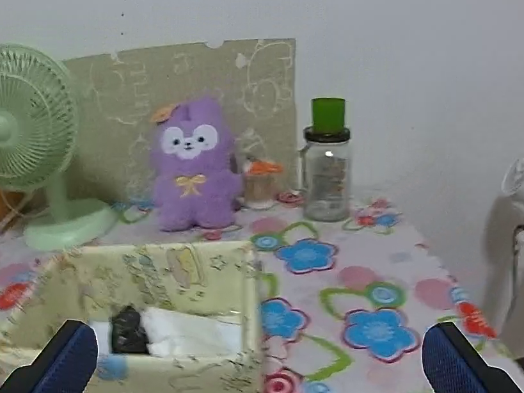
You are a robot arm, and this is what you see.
To grasp the purple plush, the gripper must open about 12.0cm.
The green lid at x=327, y=110 and the purple plush at x=196, y=185 sit about 22.4cm from each other.
In camera coordinates, the green lid has a depth of 55.4cm.
